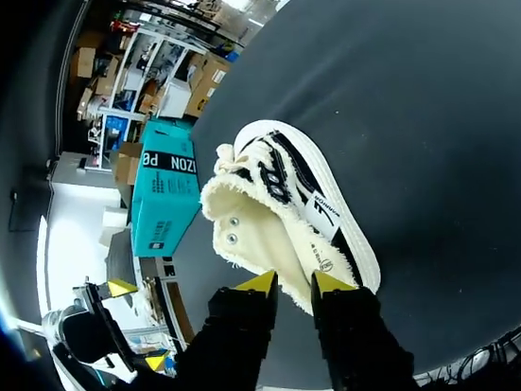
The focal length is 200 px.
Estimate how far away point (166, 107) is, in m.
1.241
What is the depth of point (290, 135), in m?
0.223
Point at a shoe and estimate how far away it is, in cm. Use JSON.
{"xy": [272, 201], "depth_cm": 13.3}
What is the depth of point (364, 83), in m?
0.198
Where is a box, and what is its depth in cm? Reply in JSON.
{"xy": [130, 151], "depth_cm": 152.1}
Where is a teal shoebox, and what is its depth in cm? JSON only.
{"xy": [165, 205], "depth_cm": 37.3}
